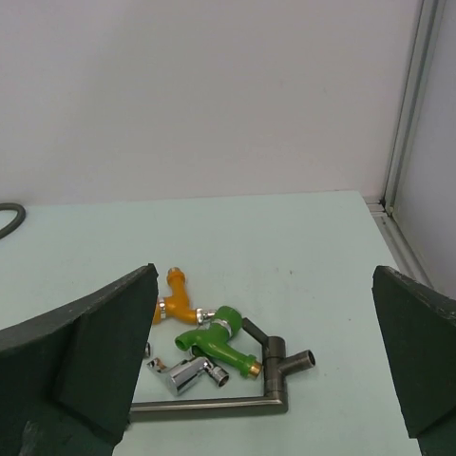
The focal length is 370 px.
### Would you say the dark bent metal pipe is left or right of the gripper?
Right

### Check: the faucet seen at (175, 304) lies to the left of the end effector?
Yes

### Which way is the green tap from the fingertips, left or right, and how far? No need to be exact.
Left 65 millimeters

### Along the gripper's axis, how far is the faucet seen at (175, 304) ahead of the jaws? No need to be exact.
155 millimeters

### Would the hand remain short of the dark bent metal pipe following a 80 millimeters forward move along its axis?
No

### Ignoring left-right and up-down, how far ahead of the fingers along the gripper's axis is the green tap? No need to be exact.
93 millimeters

